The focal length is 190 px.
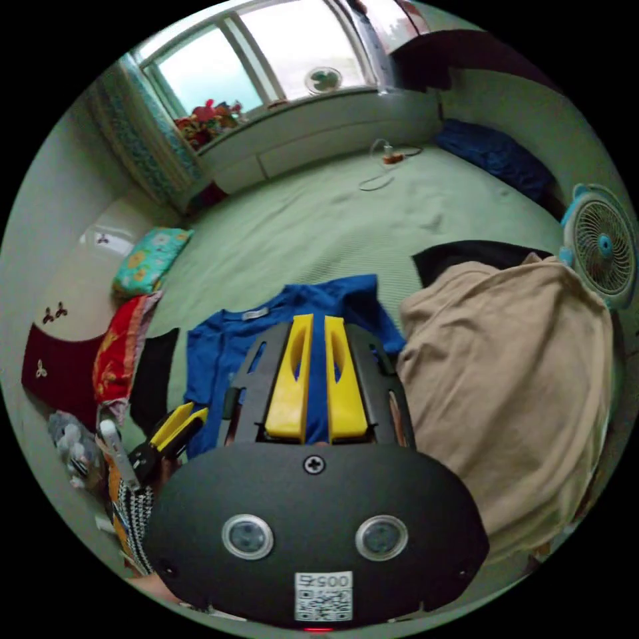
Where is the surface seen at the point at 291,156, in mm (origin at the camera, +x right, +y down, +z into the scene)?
(-193, -1192, 1014)

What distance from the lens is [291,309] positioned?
424mm

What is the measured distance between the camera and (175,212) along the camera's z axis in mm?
1207

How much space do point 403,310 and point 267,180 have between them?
4.751 ft

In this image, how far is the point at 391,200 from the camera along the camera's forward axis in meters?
0.537

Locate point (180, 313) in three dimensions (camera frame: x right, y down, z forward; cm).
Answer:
(-53.0, -3.4, 60.0)

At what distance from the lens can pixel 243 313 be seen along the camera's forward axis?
46.4 cm

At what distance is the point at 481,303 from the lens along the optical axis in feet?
0.455

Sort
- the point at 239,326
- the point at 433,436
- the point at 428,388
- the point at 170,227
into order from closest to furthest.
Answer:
1. the point at 433,436
2. the point at 428,388
3. the point at 239,326
4. the point at 170,227

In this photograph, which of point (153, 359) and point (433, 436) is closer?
point (433, 436)

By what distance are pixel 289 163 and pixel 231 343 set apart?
1.373m

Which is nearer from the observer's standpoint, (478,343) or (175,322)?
(478,343)

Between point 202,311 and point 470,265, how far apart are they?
2.220ft

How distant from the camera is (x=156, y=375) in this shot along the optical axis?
472 millimetres

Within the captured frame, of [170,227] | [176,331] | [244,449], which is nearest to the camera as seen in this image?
[244,449]

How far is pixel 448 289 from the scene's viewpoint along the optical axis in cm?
18.4

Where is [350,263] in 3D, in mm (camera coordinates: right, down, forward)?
(77, -144, 437)

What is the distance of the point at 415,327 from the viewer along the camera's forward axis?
0.729 feet

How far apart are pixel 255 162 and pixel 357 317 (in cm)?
146.8

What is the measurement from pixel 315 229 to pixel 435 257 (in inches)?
16.60

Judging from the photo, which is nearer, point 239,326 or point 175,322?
point 239,326

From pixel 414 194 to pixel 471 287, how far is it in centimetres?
59.3

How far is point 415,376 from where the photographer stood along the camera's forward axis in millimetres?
176
